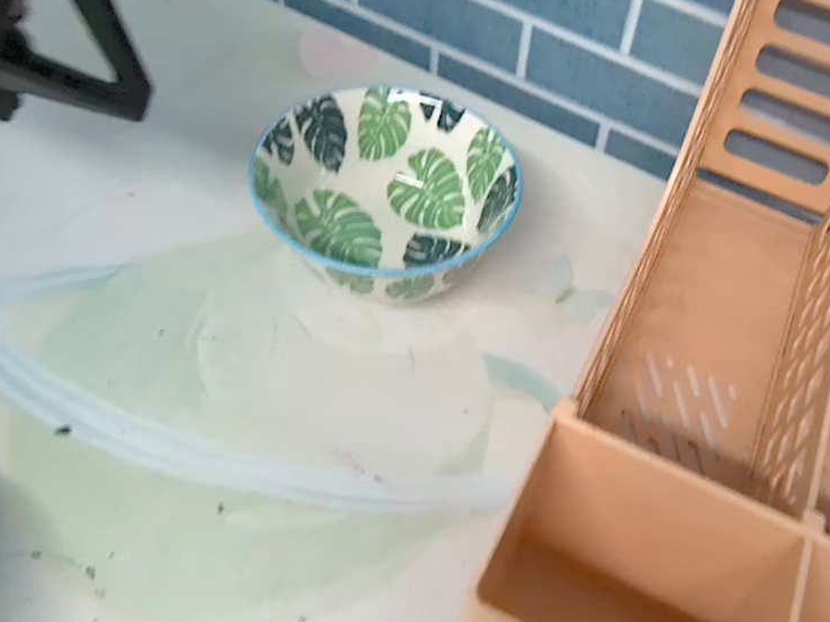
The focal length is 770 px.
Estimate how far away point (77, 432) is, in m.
0.317
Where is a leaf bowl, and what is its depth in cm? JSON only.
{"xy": [381, 174], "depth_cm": 41.0}
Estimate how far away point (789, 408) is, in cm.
33.3
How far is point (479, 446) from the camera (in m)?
0.342
